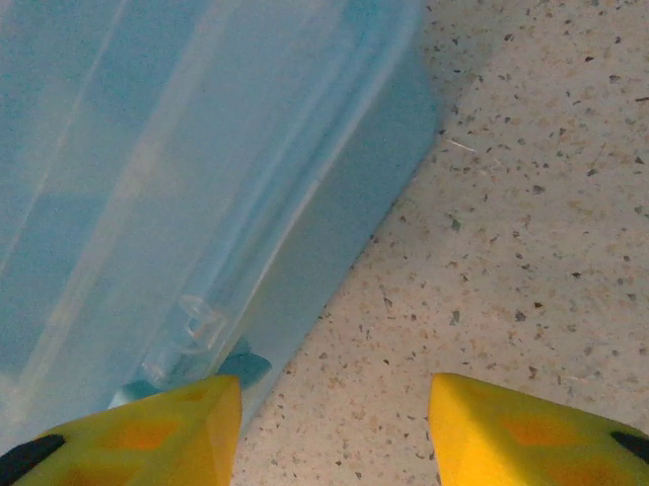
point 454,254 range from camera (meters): 0.138
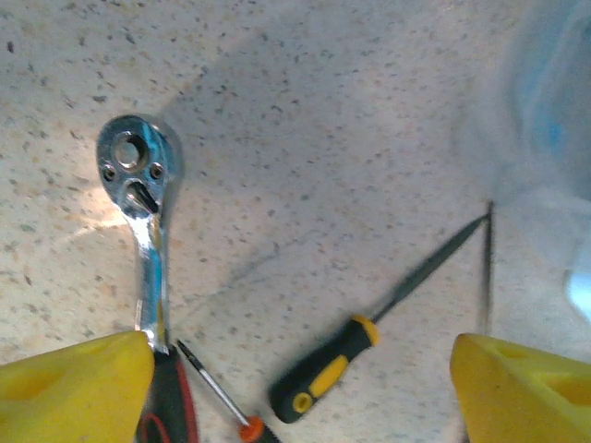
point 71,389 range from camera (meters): 0.063
